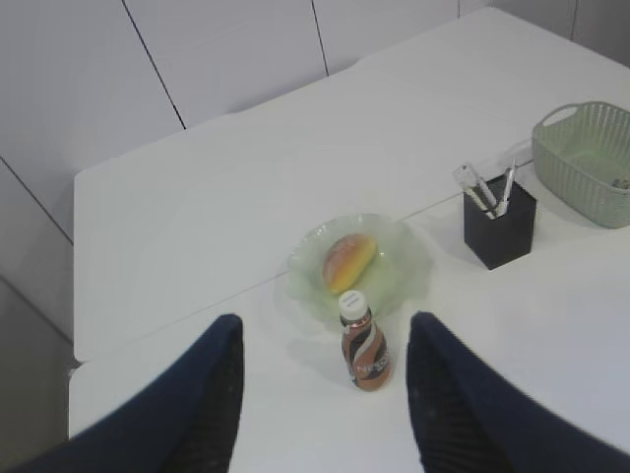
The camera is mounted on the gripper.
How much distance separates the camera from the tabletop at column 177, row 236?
About 0.95 metres
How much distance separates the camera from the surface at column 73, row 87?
About 1.08 metres
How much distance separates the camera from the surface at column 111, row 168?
About 1.18 metres
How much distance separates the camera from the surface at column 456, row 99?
About 1.05 metres
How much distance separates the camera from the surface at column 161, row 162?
About 1.15 metres
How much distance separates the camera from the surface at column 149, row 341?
About 0.78 metres
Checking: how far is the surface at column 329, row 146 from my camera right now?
About 1.04 metres
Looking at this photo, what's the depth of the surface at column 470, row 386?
About 0.08 metres
